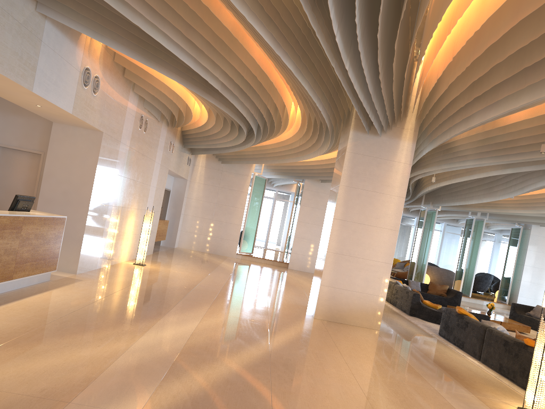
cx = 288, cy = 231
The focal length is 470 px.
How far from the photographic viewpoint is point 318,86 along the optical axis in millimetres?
6986

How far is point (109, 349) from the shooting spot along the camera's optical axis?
187 inches

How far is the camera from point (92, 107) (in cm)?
779

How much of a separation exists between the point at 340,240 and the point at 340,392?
164 inches

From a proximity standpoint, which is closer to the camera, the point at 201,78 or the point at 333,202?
the point at 201,78

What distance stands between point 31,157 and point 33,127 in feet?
1.81

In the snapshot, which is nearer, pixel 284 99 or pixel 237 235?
pixel 284 99

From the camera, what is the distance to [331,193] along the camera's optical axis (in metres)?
9.62

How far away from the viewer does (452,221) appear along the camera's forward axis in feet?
84.8

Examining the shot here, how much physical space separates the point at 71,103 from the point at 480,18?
18.4 feet

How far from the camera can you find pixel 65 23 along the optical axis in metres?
5.88

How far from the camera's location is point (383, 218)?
8.72 metres

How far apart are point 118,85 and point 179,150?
6.41m

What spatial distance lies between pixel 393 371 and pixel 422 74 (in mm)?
4479

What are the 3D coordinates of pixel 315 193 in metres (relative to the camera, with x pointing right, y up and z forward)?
(1.05, 1.50, 18.27)

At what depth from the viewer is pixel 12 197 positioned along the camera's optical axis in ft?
28.5

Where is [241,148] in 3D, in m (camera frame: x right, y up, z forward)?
(-1.35, 2.38, 13.58)

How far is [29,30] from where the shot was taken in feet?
18.2

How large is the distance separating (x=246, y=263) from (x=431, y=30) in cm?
1271

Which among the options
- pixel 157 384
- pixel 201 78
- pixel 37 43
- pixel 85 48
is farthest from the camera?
pixel 201 78

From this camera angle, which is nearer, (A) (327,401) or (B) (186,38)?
(A) (327,401)

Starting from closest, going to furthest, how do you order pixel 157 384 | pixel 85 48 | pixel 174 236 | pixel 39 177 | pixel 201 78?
pixel 157 384 < pixel 85 48 < pixel 201 78 < pixel 39 177 < pixel 174 236

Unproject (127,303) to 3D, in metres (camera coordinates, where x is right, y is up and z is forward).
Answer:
(-2.39, -1.06, 6.98)
